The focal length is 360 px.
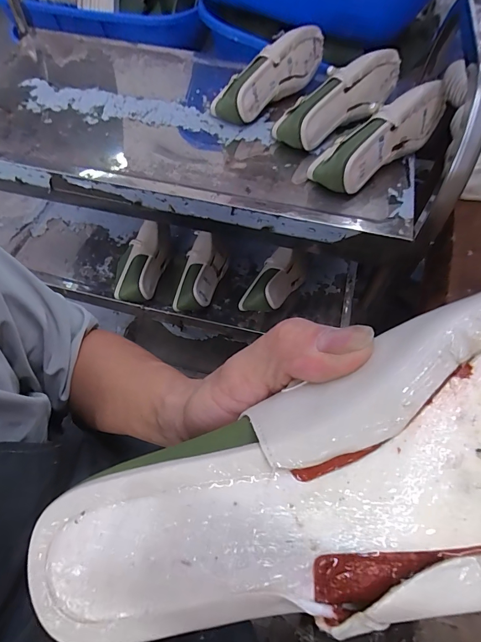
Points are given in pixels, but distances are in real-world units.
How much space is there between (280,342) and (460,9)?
0.715 meters

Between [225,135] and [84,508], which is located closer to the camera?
[84,508]

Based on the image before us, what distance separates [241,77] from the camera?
2.084 feet

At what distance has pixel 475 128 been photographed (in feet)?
1.398

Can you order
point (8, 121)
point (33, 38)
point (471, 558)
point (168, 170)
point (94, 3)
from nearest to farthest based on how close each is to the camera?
point (471, 558) → point (168, 170) → point (8, 121) → point (33, 38) → point (94, 3)

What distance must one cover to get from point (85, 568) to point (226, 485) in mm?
53

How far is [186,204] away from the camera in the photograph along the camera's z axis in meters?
0.541

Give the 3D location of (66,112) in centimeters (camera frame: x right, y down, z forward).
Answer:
(-31.0, -36.2, 67.9)

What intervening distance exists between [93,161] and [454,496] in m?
0.649

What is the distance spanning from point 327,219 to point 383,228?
0.074 meters

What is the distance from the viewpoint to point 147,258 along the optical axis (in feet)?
2.546

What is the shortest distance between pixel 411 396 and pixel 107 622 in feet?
0.386

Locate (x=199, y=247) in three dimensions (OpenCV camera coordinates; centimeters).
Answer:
(-8.9, -15.0, 79.1)

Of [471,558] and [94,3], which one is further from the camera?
[94,3]

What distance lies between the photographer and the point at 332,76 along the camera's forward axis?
0.603 m

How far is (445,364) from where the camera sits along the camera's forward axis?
10.5 cm

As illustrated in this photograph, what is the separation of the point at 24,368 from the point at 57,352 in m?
0.028

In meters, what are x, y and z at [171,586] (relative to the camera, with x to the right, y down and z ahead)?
(-0.022, 0.084, 0.104)

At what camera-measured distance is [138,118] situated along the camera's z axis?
673 millimetres

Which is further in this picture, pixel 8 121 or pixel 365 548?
pixel 8 121

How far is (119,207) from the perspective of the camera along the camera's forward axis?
587mm

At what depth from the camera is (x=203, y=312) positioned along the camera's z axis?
2.491ft

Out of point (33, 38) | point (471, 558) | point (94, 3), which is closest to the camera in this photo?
point (471, 558)
